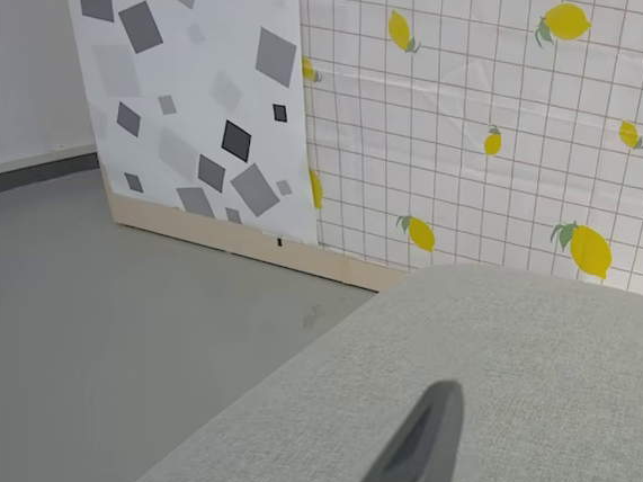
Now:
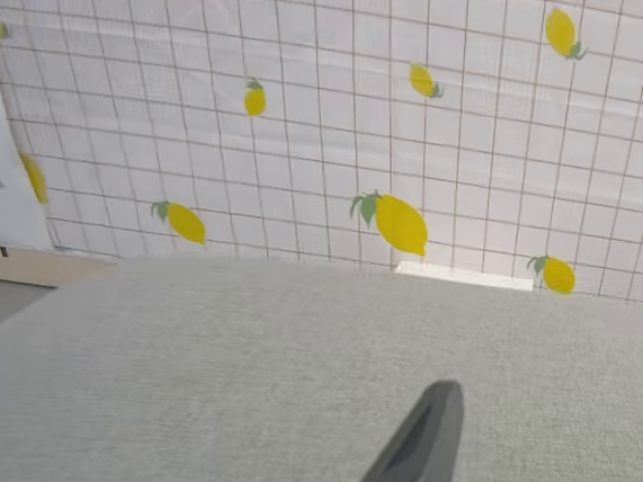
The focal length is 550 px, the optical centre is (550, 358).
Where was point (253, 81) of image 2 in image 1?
[494, 128]
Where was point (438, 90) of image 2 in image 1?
[641, 143]
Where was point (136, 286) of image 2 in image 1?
[465, 280]
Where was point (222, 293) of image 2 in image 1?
[523, 291]
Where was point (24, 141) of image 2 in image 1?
[314, 160]
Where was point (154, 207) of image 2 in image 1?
[400, 220]
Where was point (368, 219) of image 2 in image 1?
[564, 244]
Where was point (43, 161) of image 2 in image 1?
[324, 177]
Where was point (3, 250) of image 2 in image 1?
[279, 241]
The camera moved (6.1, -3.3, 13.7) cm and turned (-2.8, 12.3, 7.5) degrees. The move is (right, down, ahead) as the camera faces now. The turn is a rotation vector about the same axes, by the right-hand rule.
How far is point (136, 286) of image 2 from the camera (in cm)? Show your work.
Match in image 1: (465, 280)
Lens distortion: too large to triangulate
Estimated depth: about 32.6 cm
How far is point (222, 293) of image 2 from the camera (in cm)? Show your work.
Match in image 1: (523, 291)
Lens distortion: small
With the camera's turn undone = (523, 291) rotated by (2.8, -12.3, -7.5) degrees = (390, 273)
Disparity in x = 390 - 222 = 168 px
Pixels from centre = 390 - 550 = -160 px
Depth = (focal length * move right - pixels from centre * move ahead) / disparity = (550 * 6.1 - (-160) * 13.7) / 168 = (3355 - (-2192)) / 168 = 5547 / 168 = 33.0 cm
